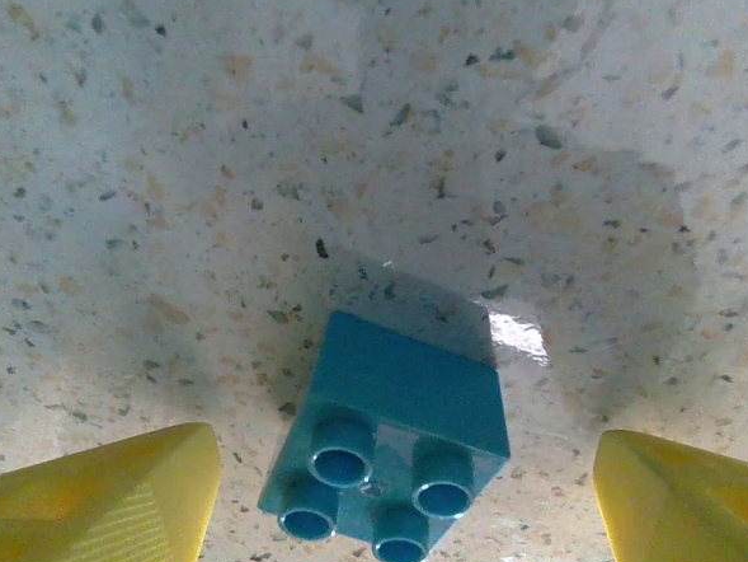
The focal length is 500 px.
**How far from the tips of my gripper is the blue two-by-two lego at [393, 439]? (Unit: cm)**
approx 2.3 centimetres

